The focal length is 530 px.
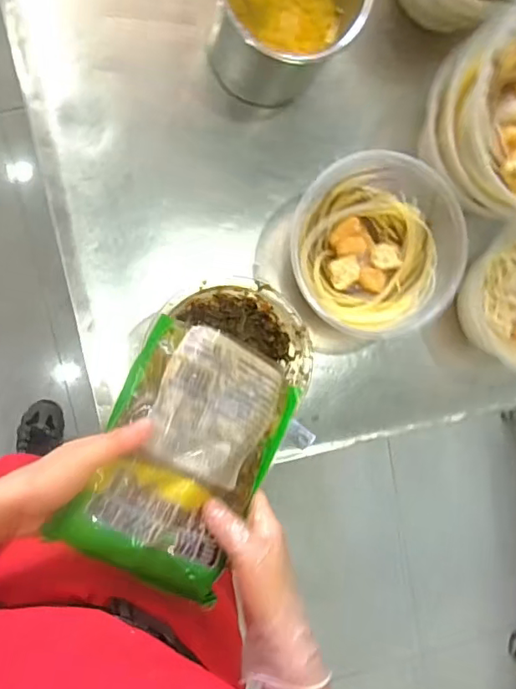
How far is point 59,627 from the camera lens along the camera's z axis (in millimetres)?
263

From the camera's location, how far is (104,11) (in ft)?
1.836

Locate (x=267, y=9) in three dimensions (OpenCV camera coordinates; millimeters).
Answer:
(-1, -300, 570)

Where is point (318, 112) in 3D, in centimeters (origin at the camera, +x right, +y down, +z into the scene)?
(5.3, -22.6, 61.5)

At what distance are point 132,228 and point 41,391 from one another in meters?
0.851

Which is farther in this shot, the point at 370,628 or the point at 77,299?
the point at 370,628

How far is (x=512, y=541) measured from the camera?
61.50 inches

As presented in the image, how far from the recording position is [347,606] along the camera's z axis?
1.473 meters

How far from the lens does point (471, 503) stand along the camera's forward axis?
153.7 cm

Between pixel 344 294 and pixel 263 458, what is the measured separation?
21.8 cm

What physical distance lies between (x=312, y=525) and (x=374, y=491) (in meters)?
0.199

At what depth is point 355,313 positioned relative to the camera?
0.557 m

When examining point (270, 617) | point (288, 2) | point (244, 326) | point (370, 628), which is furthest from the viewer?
point (370, 628)

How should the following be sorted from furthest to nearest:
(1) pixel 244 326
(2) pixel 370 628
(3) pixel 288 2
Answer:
(2) pixel 370 628 > (3) pixel 288 2 > (1) pixel 244 326

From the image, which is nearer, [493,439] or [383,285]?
[383,285]

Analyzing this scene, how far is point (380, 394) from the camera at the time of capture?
62.2 cm

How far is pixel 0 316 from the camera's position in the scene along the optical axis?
124.2cm

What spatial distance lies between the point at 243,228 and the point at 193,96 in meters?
0.135

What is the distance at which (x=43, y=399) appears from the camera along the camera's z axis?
1.202 metres

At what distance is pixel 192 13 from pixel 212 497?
475 mm

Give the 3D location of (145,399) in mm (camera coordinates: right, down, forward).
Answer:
(-88, 45, 389)

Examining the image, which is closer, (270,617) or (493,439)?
(270,617)

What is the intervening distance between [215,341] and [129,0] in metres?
0.381
